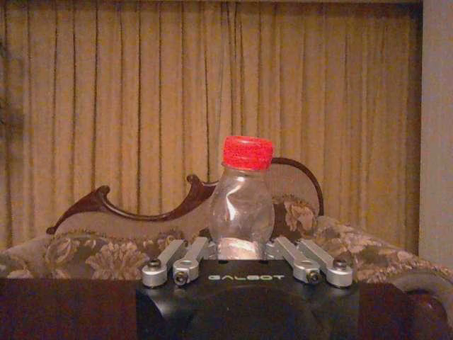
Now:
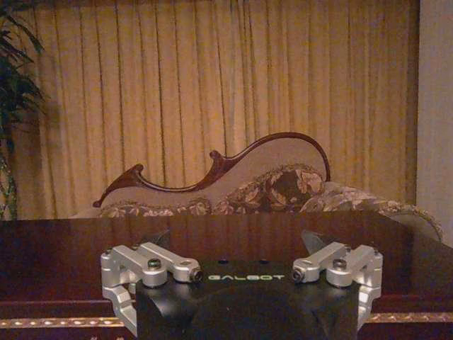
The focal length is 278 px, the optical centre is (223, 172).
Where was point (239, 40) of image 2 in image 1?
[229, 55]
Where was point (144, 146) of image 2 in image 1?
[117, 165]
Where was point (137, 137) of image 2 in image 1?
[110, 154]
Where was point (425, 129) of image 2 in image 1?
[429, 161]
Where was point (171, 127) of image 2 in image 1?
[149, 144]
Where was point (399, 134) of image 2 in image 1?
[398, 165]
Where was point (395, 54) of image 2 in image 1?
[394, 80]
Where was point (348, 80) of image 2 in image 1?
[344, 104]
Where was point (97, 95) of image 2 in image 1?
[68, 106]
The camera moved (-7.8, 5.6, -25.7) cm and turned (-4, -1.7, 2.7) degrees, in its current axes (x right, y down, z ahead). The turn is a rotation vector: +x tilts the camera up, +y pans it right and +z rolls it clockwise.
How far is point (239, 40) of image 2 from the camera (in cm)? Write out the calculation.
Same point in image 1: (229, 55)
Lens distortion: small
Without the rotation = (229, 55) rotated by (4, 1.7, -2.7) degrees = (231, 31)
Parallax in y = 31 - 40 = -9 px, too small to triangulate
Estimated depth ≈ 241.9 cm
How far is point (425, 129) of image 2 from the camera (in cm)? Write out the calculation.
Same point in image 1: (429, 161)
Lens distortion: small
Without the rotation = (429, 161) rotated by (4, 1.7, -2.7) degrees = (442, 131)
Parallax in x = 442 - 425 = 17 px
Pixels from centre = 442 - 223 = 219 px
Depth = (focal length × move right - pixels from centre × move ahead) / parallax = (278 × (-7.8) - 219 × (-25.7)) / 17 = (-2168.4 - (-5628.3)) / 17 = 3459.9 / 17 = 203.5 cm
